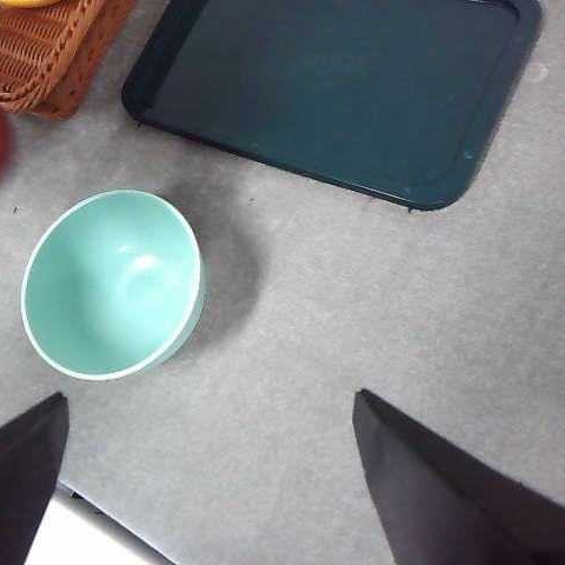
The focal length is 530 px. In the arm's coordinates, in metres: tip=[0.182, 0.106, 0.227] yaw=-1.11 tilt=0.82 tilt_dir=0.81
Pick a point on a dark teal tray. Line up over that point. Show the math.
Dark teal tray: pixel (372, 97)
Where the gripper would land: (336, 461)
Gap right in the picture ≈ 0.045 m
Gap up in the picture ≈ 0.233 m
Picture right, in the arm's axes = (cos(yaw), sin(yaw)) = (cos(-1.11), sin(-1.11)) = (0.445, -0.896)
Picture up, in the arm's axes = (-sin(yaw), cos(yaw)) = (0.896, 0.445)
Move = gap right × picture right + gap up × picture up = 0.045 × (0.445, -0.896) + 0.233 × (0.896, 0.445) = (0.229, 0.063) m
Target = tip + move = (0.182, 0.106) + (0.229, 0.063) = (0.411, 0.169) m
Length of the move = √(0.229² + 0.063²) = 0.238 m
Lined up before the move (within 0.02 m)? 0.238 ≥ 0.02, so no
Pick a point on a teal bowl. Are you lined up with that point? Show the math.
Teal bowl: pixel (113, 288)
Where the gripper would land: (336, 461)
Gap right in the picture ≈ -0.141 m
Gap up in the picture ≈ 0.116 m
Picture right, in the arm's axes = (cos(yaw), sin(yaw)) = (cos(-1.11), sin(-1.11)) = (0.445, -0.896)
Picture up, in the arm's axes = (-sin(yaw), cos(yaw)) = (0.896, 0.445)
Move = gap right × picture right + gap up × picture up = -0.141 × (0.445, -0.896) + 0.116 × (0.896, 0.445) = (0.041, 0.178) m
Target = tip + move = (0.182, 0.106) + (0.041, 0.178) = (0.223, 0.284) m
Length of the move = √(0.041² + 0.178²) = 0.183 m
Lined up (within 0.02 m)? 0.183 ≥ 0.02, so no
